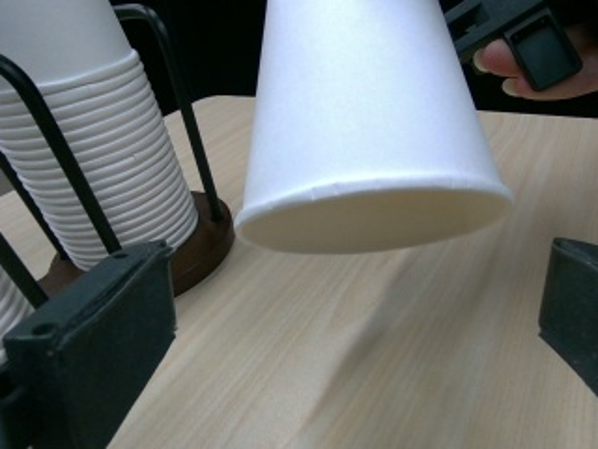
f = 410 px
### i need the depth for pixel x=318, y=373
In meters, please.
0.165 meters

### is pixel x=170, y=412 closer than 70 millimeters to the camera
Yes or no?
no

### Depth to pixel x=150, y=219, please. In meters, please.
0.217 meters

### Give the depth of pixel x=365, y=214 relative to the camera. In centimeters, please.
10.4 centimeters

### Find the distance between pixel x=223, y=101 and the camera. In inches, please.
19.5 inches

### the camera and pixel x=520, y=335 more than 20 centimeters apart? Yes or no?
no

